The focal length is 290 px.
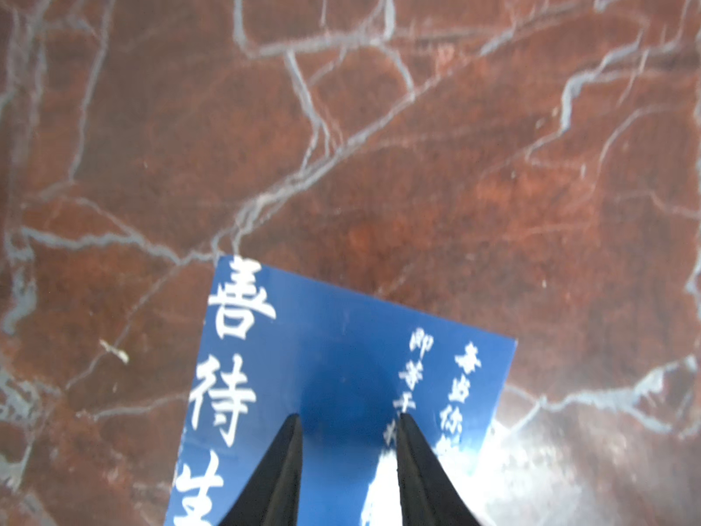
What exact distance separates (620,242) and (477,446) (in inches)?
2.90

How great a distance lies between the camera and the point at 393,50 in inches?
3.53

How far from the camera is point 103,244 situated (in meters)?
0.102

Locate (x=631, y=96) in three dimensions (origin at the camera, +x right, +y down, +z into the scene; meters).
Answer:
(0.081, -0.045, 0.085)

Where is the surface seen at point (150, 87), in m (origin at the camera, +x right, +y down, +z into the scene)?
(-0.066, -0.055, 0.097)

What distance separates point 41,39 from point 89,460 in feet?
0.463

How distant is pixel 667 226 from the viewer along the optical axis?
8.7 centimetres

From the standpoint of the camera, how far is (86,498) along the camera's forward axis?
11.0 cm

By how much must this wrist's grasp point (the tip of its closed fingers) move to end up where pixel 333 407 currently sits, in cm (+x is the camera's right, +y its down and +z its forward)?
(-0.5, -0.5, 0.3)

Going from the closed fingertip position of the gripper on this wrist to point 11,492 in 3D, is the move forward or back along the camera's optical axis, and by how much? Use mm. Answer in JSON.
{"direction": "forward", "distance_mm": 18}

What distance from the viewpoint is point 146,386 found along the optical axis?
0.105 metres

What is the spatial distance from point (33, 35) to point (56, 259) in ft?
0.235

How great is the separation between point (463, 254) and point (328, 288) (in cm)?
4.4

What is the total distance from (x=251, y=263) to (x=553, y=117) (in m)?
0.102

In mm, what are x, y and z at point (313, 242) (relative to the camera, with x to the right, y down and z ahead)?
(-12, -6, 96)

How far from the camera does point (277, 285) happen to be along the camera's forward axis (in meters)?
0.098

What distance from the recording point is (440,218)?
9.2cm

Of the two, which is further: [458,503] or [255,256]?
[255,256]

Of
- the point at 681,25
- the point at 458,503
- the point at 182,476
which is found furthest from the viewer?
the point at 182,476

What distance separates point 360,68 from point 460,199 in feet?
0.161

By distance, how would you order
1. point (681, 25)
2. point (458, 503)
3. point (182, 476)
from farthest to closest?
point (182, 476) → point (681, 25) → point (458, 503)

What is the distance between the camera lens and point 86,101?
0.099 meters

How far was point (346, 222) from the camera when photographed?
95mm

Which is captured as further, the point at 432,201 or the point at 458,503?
the point at 432,201

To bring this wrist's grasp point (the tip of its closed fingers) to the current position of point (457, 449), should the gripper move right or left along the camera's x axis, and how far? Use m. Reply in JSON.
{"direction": "right", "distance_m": 0.036}

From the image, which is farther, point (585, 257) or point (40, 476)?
point (40, 476)

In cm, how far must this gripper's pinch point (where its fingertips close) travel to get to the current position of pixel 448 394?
3.4
